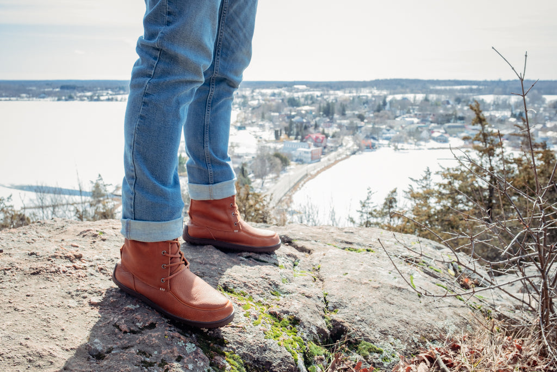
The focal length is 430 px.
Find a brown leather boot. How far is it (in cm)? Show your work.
Position in the image: (169, 284)
Opposite edges: (119, 251), (229, 322)
Size in the image = √((229 - 119)² + (322 - 251)²) = 131 px
Real size ≈ 30.3 cm
Distance from the camera = focal length × real size / size in the image = 430 × 30.3 / 131 = 99.5 cm
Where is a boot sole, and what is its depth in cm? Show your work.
Position in the image: (169, 315)
Opposite edges: (112, 280), (222, 326)
Size in the image = √((222 - 112)² + (326 - 280)²) = 119 px
Real size ≈ 27.4 cm
Distance from the camera = focal length × real size / size in the image = 430 × 27.4 / 119 = 99.0 cm
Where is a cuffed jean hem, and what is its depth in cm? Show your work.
Position in the image: (152, 230)
Opposite edges: (120, 230), (181, 230)
Size in the image = 181 - 120 = 61 px
Real size ≈ 14.0 cm
Distance from the camera = focal length × real size / size in the image = 430 × 14.0 / 61 = 98.7 cm
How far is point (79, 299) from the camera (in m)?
1.018
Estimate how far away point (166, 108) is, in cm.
94.0
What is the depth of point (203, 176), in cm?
130.2
